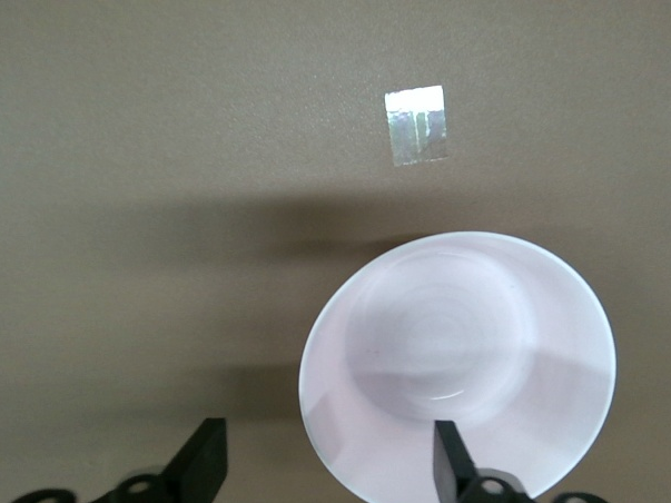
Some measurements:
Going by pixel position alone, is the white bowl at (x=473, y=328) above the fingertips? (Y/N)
Y
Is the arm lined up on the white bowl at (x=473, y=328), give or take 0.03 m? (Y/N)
N
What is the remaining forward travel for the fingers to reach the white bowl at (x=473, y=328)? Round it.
0.04 m
